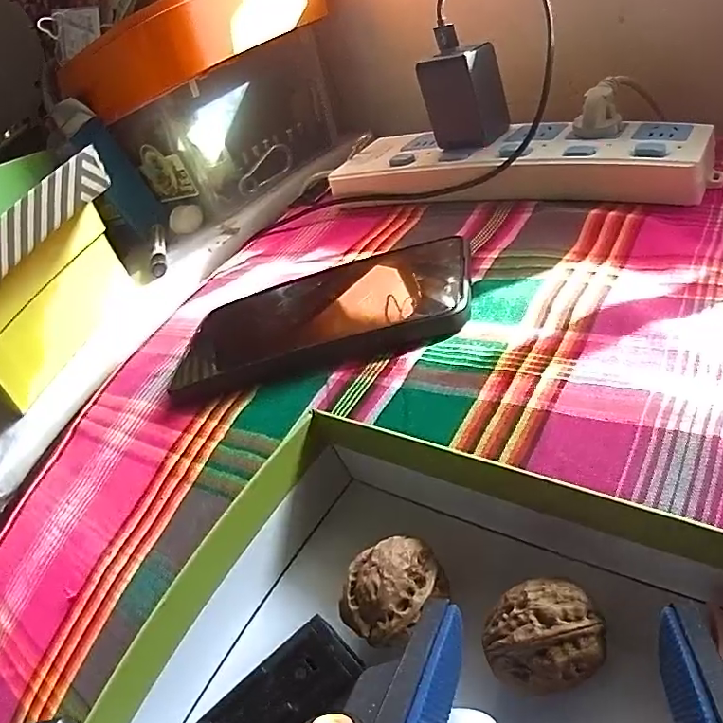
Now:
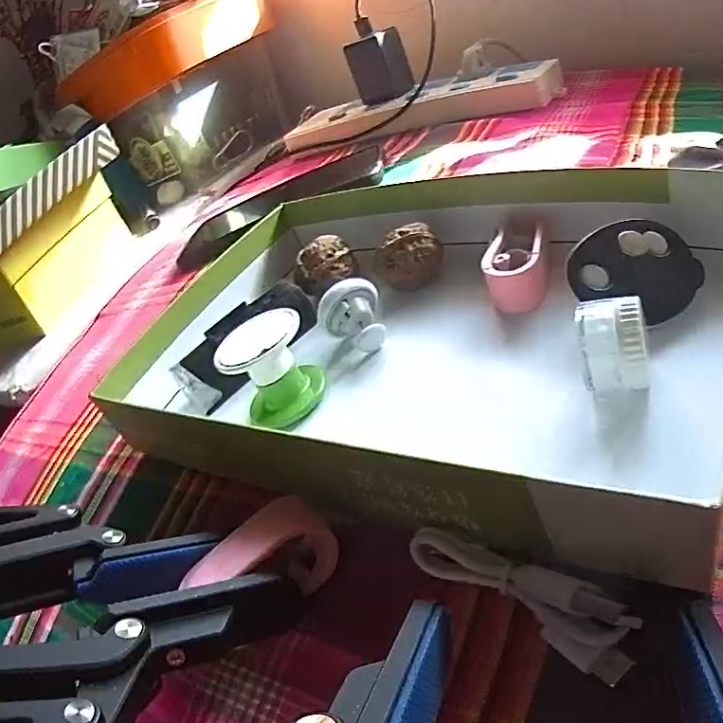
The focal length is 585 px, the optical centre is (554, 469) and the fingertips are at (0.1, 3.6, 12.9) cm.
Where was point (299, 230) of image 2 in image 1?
[351, 462]
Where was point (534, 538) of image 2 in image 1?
out of view
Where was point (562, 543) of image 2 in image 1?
out of view
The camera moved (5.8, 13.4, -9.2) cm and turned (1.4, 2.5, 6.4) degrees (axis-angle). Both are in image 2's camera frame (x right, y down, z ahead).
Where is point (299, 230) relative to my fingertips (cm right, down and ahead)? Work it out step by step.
Same point in image 1: (351, 462)
Lens distortion: too large to triangulate
Depth ~ 27.2 cm
Right of the camera ~ -13.6 cm
Down from the camera ~ -12.7 cm
From the fingertips = (right, down, depth) - fingertips = (-13.6, -12.7, 27.2) - (0.1, 3.6, 12.9) = (-13.7, -16.3, 14.3) cm
Would the fingertips close on that exact spot? no
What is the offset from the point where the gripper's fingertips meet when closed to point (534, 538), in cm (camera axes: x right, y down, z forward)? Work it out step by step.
Same point in image 1: out of view, so can't triangulate
Depth ~ 13.5 cm
Right of the camera = (x - centre x) * depth / focal length = (534 - 554) * 13.5 / 585 = -0.5 cm
Down from the camera = (y - centre y) * depth / focal length = (538 - 469) * 13.5 / 585 = 1.6 cm
From the fingertips = (right, down, depth) - fingertips = (-0.5, 1.6, 13.5) - (0.1, 3.6, 12.9) = (-0.6, -2.0, 0.6) cm
Would the fingertips close on that exact spot? no
